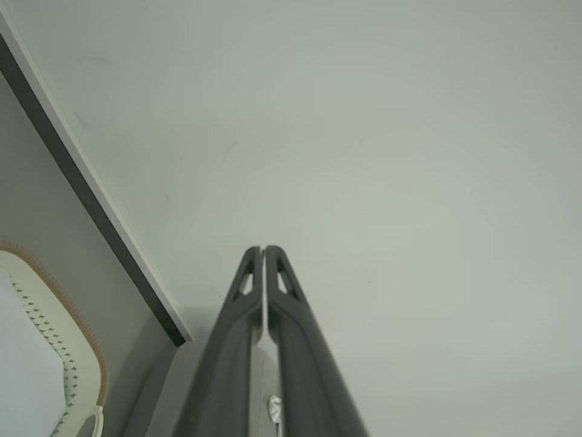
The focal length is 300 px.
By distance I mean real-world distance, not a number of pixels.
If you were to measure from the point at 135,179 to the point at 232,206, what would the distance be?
21.5 cm

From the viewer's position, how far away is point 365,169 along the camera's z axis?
24.01 inches

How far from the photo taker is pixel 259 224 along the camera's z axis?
0.664 m

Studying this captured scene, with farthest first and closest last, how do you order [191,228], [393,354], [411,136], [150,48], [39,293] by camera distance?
[393,354], [191,228], [411,136], [150,48], [39,293]

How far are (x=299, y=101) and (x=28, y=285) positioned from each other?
20.09 inches

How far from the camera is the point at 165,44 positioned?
0.484 metres

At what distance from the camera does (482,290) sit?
768 millimetres

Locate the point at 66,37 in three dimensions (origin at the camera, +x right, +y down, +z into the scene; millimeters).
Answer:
(-385, -315, 467)

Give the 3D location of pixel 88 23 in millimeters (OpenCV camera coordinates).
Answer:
(-338, -328, 461)

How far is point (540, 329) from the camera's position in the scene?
32.87 inches

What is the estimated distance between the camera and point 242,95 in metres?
0.532

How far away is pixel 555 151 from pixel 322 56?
46.9 centimetres

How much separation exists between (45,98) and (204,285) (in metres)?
0.530

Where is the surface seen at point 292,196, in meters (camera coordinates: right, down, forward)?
(0.002, -0.046, 0.633)

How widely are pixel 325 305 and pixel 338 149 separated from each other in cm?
41.8

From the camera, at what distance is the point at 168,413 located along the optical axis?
0.547m

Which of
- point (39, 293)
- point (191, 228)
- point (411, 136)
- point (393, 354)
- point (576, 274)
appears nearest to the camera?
point (39, 293)

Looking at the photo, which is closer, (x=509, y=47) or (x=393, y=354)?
(x=509, y=47)

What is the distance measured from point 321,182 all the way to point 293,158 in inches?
3.10

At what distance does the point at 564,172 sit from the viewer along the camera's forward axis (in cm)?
61.3

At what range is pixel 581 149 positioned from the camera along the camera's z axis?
59.0cm

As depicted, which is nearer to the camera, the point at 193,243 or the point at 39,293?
the point at 39,293

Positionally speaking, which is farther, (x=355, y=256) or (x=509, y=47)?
(x=355, y=256)
